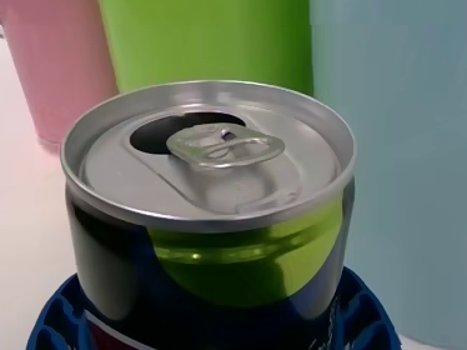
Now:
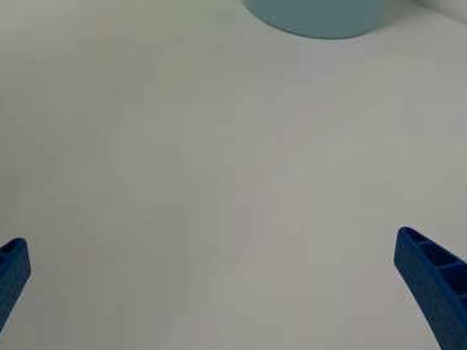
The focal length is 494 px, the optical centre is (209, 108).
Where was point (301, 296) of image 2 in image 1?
out of view
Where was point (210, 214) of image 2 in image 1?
out of view
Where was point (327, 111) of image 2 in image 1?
out of view
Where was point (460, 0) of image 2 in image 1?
out of view
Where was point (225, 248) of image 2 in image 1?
out of view
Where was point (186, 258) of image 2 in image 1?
out of view
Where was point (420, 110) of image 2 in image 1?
out of view
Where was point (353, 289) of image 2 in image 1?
out of view
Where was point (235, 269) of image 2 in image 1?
out of view
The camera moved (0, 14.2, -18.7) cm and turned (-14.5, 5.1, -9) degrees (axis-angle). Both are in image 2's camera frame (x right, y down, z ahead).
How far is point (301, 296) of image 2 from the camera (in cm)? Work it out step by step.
Same point in image 1: out of view, so can't triangulate
Estimated depth ≈ 27.6 cm
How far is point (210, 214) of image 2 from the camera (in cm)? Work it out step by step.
Same point in image 1: out of view, so can't triangulate
Estimated depth ≈ 31.4 cm
